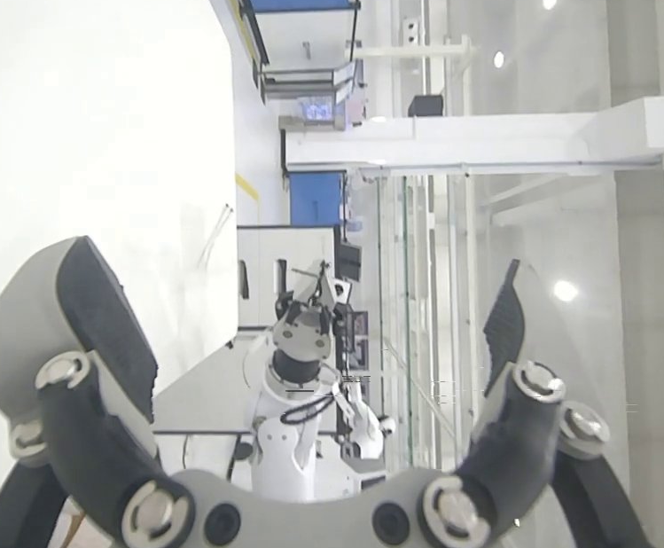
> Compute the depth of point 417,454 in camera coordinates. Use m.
~5.22 meters
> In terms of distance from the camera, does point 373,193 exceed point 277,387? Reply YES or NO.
YES
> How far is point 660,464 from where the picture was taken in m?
~2.87 meters
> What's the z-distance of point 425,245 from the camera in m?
~4.85 meters
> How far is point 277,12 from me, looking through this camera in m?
~2.98 meters
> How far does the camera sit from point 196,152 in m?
~0.55 meters
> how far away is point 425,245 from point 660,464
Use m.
~2.76 meters
